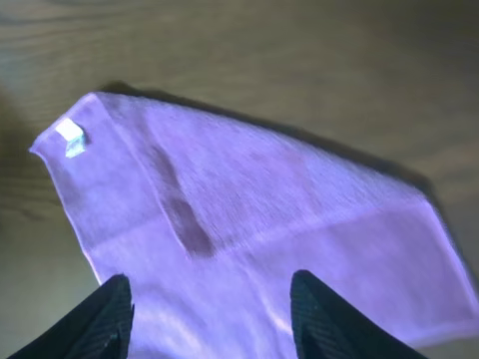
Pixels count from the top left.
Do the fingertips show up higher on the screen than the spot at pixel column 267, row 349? Yes.
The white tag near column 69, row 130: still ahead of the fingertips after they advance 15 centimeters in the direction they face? yes
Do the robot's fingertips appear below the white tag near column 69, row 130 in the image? Yes.
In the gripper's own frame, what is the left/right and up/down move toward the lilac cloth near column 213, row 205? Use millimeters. Shift 6 millimeters to the right and 68 millimeters down.
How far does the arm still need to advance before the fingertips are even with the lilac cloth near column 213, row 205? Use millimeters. 174 millimeters or so.
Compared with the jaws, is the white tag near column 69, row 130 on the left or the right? left
